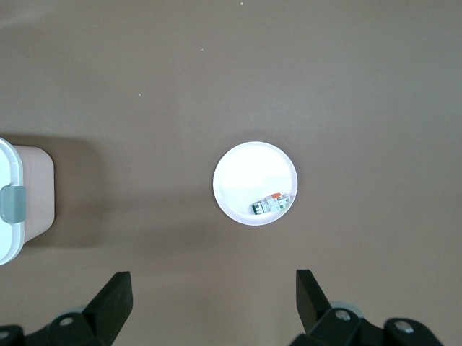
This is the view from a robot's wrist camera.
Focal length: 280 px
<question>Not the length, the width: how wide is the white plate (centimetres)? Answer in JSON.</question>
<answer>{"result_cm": 18.5}</answer>
